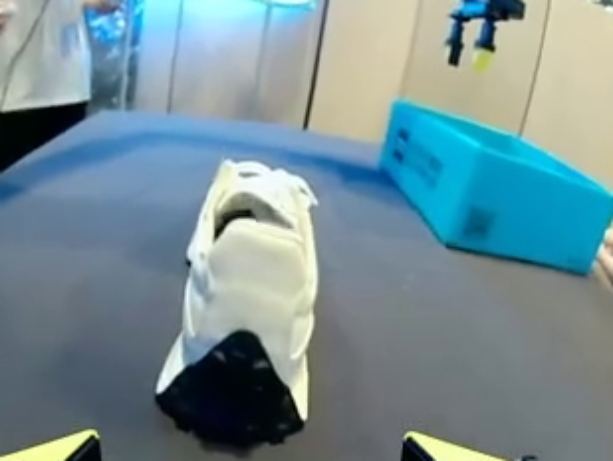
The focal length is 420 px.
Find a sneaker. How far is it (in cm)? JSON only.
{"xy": [243, 299], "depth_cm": 18.7}
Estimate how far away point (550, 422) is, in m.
0.260
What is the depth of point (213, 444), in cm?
22.6
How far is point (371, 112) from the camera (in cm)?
207.0
